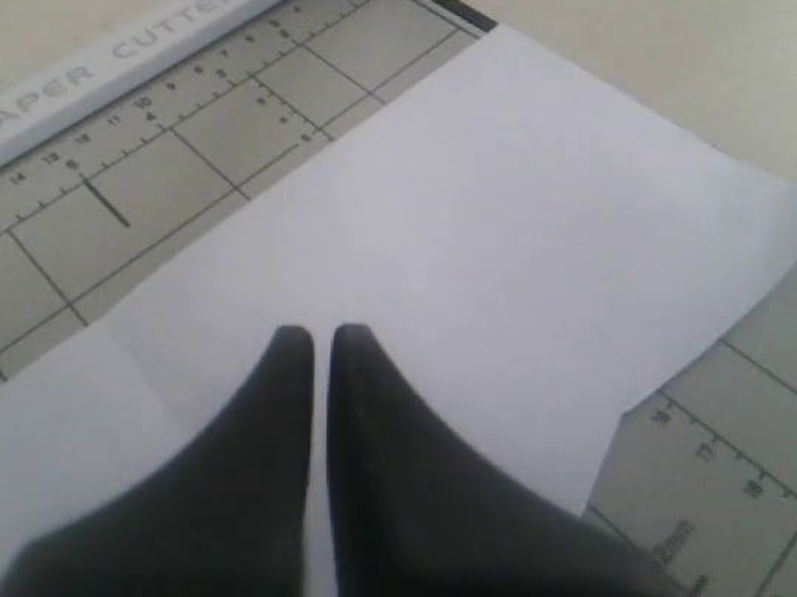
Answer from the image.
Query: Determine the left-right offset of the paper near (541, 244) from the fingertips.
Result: Right 5.5 centimetres.
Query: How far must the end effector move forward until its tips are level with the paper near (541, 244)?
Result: 5.5 centimetres.
